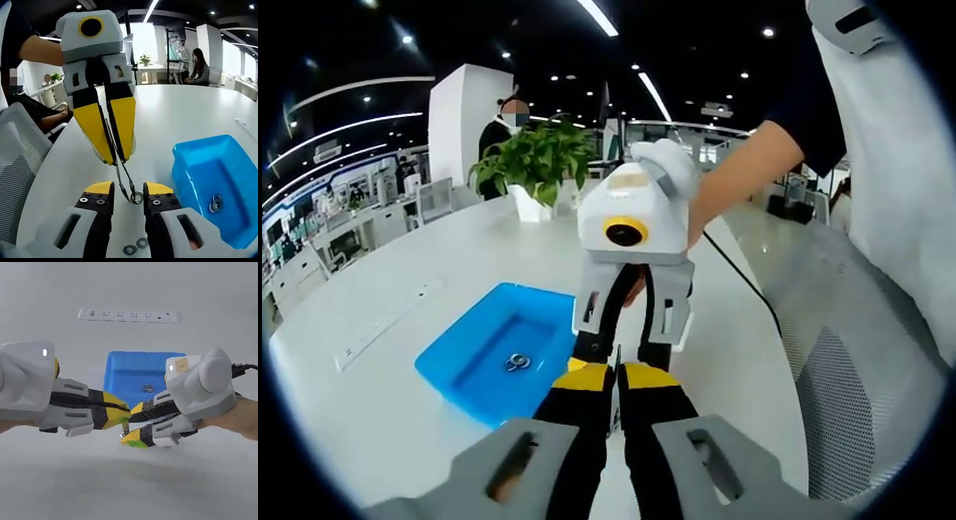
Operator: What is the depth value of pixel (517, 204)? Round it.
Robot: From the lens, pixel (517, 204) is about 70cm away.
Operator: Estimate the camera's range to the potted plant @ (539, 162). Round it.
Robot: Along the camera's viewing axis, the potted plant @ (539, 162) is 56cm out.
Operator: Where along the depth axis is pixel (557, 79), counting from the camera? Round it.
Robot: Seen from the camera, pixel (557, 79) lies at a depth of 319cm.
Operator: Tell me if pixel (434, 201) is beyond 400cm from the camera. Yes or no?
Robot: No
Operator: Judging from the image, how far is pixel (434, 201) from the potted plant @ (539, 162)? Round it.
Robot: Measured point to point, pixel (434, 201) and the potted plant @ (539, 162) are 215cm apart.
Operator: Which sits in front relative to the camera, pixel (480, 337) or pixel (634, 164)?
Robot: Checking pixel (480, 337) against pixel (634, 164), the one with less depth is pixel (634, 164).
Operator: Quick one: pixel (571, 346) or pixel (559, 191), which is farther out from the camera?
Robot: Of the two, pixel (559, 191) and pixel (571, 346), the farther is pixel (559, 191).
